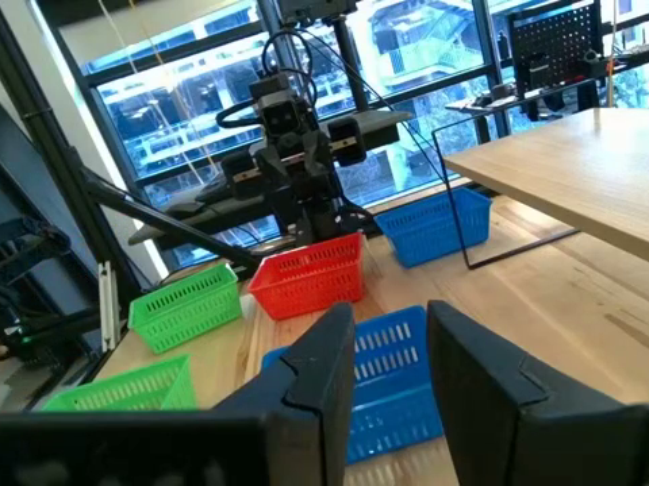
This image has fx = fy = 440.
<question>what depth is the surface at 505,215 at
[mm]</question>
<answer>Looks like 675 millimetres.</answer>
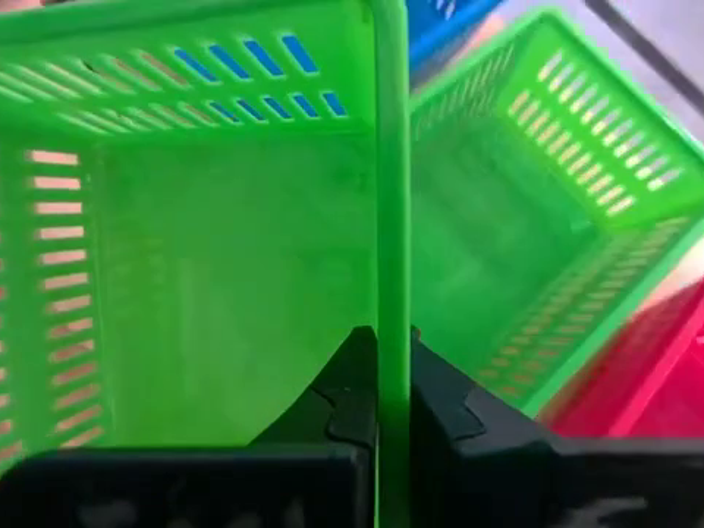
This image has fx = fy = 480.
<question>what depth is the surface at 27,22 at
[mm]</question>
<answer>Looks like 91 millimetres.</answer>
